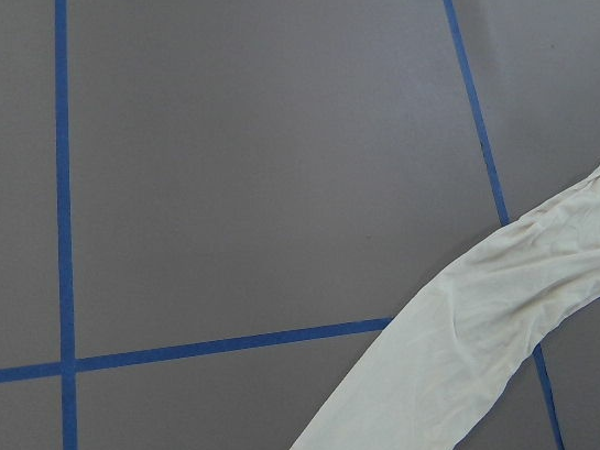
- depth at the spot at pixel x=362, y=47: 531 mm.
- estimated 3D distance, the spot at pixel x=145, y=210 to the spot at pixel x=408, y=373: 263 mm.
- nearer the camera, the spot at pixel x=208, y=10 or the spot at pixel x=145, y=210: The spot at pixel x=145, y=210.
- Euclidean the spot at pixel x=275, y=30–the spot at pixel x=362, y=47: 91 mm.
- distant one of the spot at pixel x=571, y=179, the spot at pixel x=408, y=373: The spot at pixel x=571, y=179.
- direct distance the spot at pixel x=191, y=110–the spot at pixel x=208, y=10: 112 mm.
